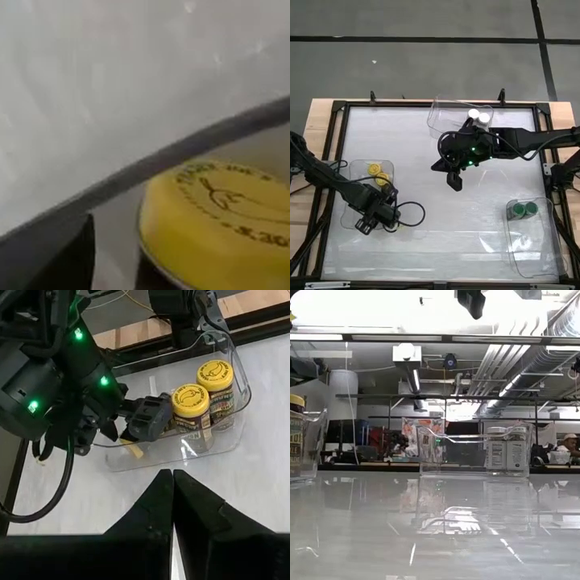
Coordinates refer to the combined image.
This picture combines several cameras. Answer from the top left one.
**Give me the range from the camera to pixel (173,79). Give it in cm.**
Roughly 13.9 cm.

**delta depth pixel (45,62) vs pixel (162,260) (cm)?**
That's about 4.8 cm.

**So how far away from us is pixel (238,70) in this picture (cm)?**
I'd estimate 13.5 cm.

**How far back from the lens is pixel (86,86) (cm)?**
It's roughly 14.3 cm from the lens.

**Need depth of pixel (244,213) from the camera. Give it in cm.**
Approximately 9.9 cm.

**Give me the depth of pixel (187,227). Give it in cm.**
It's 9.2 cm away.

